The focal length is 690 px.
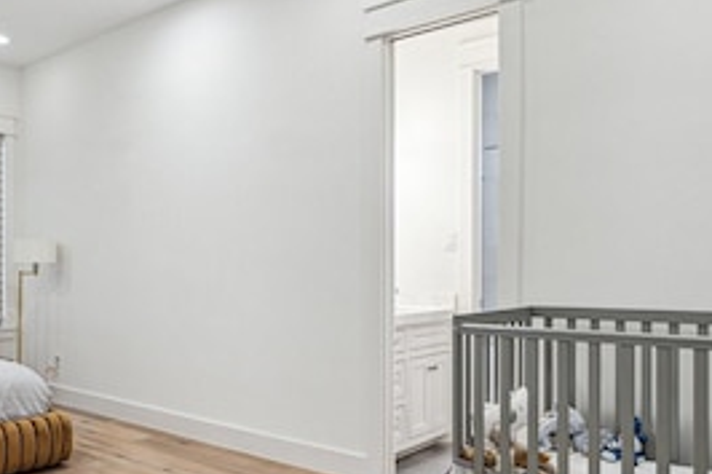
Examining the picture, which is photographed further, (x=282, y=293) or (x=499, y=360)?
(x=282, y=293)

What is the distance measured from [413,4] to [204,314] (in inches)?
86.8

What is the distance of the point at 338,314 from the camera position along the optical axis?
12.4 ft

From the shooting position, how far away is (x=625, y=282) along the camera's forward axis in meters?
3.04

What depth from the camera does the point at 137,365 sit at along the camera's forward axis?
476cm

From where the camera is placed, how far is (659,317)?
2.85 meters

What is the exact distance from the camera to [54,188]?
543 cm

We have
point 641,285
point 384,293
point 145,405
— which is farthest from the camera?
point 145,405

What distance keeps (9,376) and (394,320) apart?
2.16 meters

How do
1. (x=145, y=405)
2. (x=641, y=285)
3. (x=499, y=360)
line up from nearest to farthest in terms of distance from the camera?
(x=499, y=360)
(x=641, y=285)
(x=145, y=405)

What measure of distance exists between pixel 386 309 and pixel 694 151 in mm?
1470

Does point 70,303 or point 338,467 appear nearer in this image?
point 338,467

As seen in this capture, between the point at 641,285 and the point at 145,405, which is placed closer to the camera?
the point at 641,285

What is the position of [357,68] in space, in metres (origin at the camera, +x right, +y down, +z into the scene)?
(-0.03, -0.88, 3.78)

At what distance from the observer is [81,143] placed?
5.22 m

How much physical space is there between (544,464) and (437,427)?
6.54 ft

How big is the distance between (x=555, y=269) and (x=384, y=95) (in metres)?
1.23

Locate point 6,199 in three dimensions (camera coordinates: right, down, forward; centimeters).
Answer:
(-309, -33, 567)

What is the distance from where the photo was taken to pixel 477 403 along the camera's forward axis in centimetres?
246

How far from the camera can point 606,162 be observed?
3.11m

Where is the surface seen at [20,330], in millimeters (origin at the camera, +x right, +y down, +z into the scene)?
(-2822, 785, 5333)

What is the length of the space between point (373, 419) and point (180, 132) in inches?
89.7

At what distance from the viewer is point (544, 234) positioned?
10.6 ft
